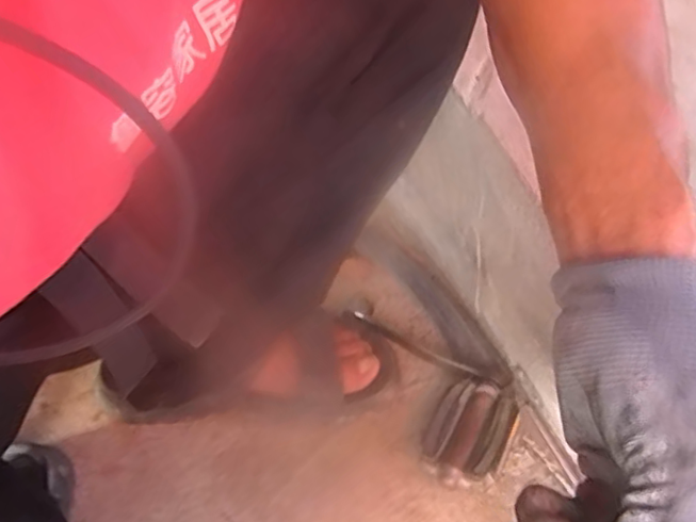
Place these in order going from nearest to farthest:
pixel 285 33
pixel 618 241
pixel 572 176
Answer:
pixel 618 241 < pixel 572 176 < pixel 285 33

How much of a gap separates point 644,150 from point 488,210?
0.282m

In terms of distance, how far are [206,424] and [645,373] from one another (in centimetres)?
46.5

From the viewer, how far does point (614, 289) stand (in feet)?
0.754

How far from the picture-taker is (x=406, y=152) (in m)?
0.435

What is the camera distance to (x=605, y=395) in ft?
0.700

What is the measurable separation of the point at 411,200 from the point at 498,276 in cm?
19.6

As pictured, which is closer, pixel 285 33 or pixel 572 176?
pixel 572 176

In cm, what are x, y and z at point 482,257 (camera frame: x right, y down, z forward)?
(12.7, -0.4, 58.7)

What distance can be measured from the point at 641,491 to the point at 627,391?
31 millimetres

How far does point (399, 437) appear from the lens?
1.879 ft

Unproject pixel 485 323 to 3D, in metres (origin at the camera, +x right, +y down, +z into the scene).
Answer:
(0.141, 0.064, 0.636)

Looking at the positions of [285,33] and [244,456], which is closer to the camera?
[285,33]

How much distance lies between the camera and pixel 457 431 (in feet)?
1.795

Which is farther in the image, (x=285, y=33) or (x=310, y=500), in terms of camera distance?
(x=310, y=500)

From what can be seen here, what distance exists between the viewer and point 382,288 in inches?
27.58

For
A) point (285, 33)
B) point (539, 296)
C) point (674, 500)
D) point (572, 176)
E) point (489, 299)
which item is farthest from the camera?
point (489, 299)

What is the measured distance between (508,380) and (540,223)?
19.2cm

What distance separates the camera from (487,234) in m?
0.553

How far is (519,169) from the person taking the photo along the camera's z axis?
1.542 feet

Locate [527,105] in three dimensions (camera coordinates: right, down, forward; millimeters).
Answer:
(88, -76, 305)

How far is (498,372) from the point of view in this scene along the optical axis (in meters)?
0.593

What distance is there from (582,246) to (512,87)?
10.8 centimetres
